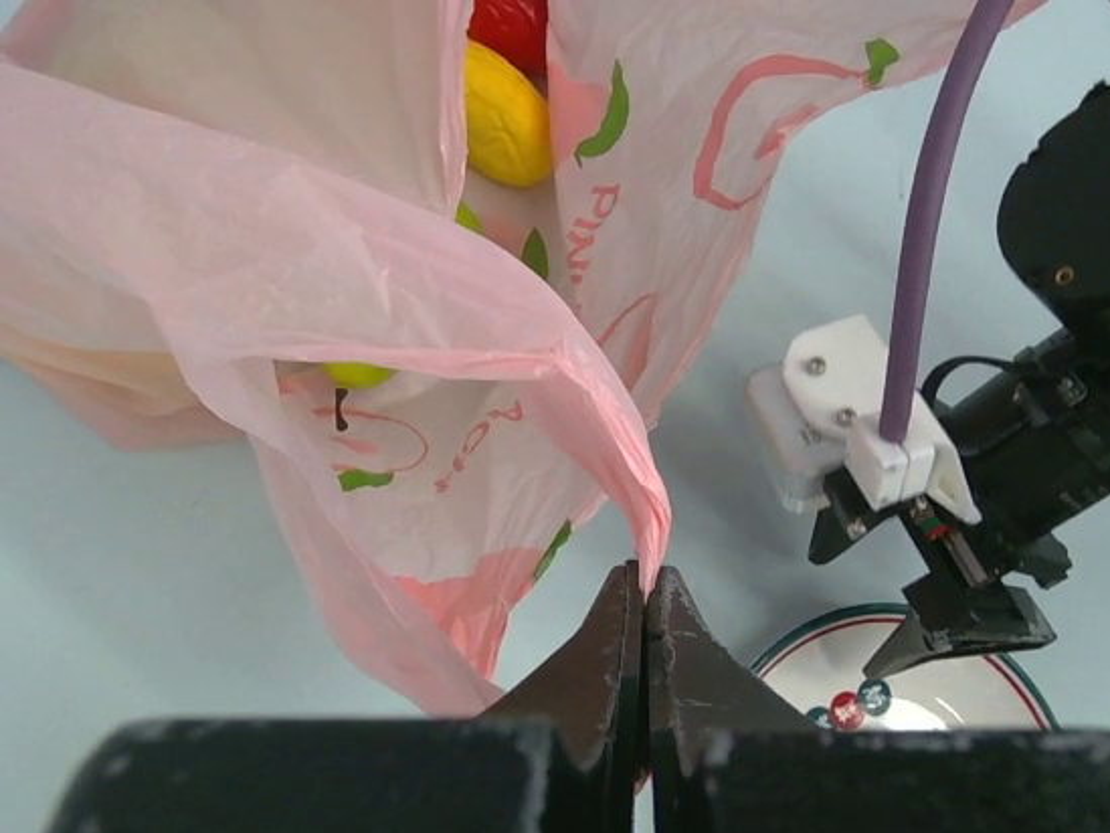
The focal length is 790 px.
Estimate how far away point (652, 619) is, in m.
0.117
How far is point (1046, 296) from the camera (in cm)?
20.1
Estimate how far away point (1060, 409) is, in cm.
25.6
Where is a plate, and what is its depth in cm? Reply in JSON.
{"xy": [815, 662], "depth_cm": 37.2}
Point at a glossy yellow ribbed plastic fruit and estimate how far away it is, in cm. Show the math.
Position in the image: (510, 150)
Endpoints: (505, 62), (511, 187)
Size in pixels = √((511 − 505)² + (187 − 62)²) = 125 px
Physical size ≈ 5.6 cm
Depth = focal length × physical size ÷ size in pixels = 790 × 5.6 ÷ 125 = 35.4 cm
